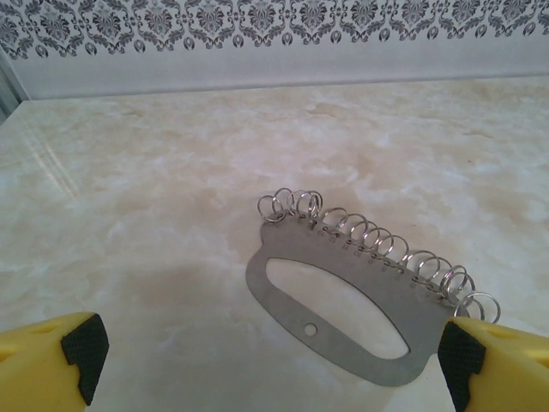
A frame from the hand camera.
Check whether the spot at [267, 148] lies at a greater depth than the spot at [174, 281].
Yep

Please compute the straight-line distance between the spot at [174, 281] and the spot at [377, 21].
Approximately 0.375 m

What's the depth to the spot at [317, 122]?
Approximately 0.358 m

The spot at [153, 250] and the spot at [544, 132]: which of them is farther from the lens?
The spot at [544, 132]

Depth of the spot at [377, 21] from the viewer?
Approximately 0.400 m

